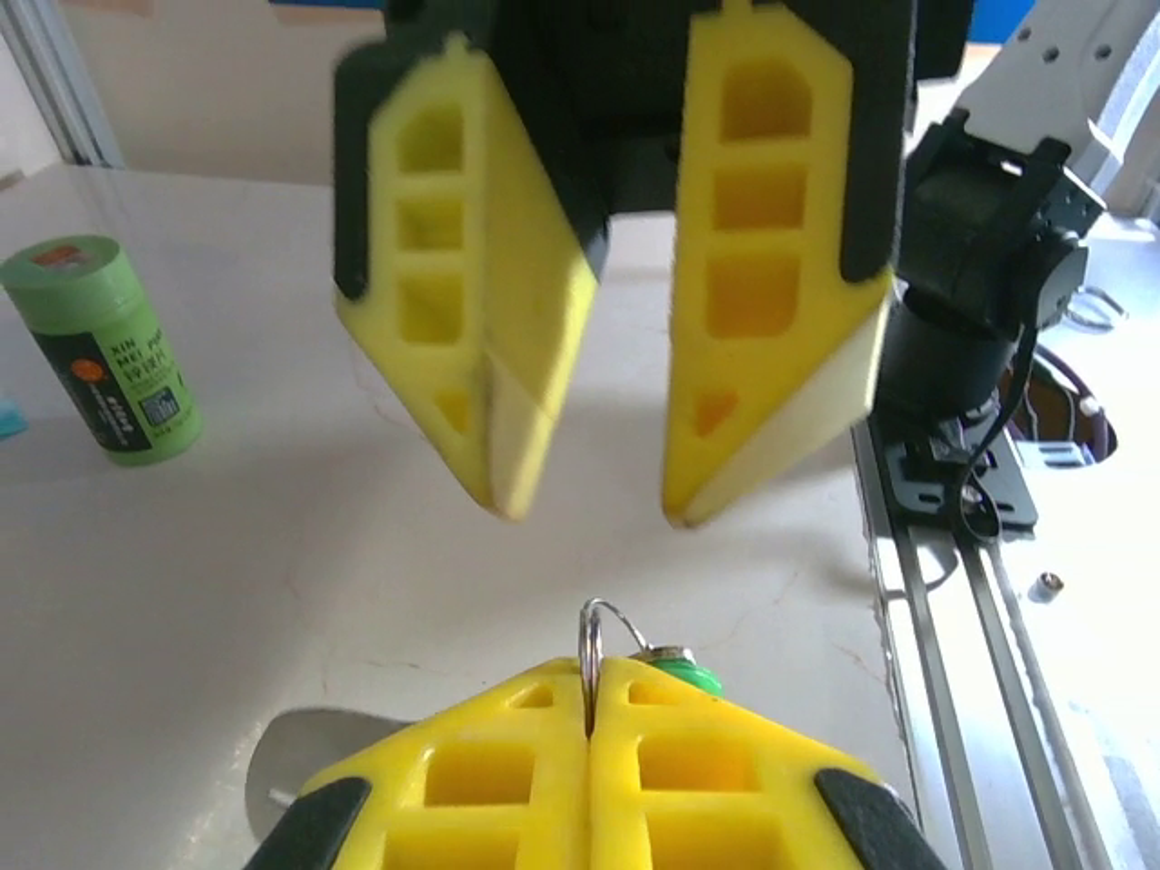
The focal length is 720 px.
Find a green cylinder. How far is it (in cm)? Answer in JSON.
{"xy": [75, 289], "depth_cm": 30.6}
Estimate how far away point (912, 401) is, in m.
0.386
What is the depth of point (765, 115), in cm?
9.0
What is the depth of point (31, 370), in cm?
42.8
